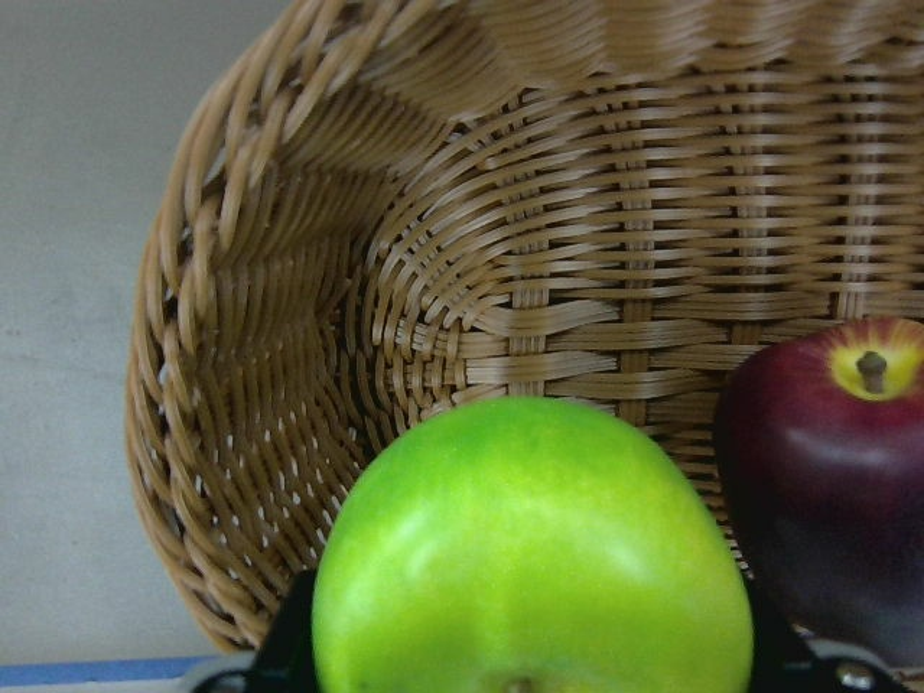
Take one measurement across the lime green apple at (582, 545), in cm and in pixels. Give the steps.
Physical size: about 7.3 cm
Opposite edges: (328, 545), (726, 545)
Size in the image = 726 - 328 = 398 px
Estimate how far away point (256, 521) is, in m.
0.17
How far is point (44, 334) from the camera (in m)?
0.21
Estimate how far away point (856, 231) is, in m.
0.20
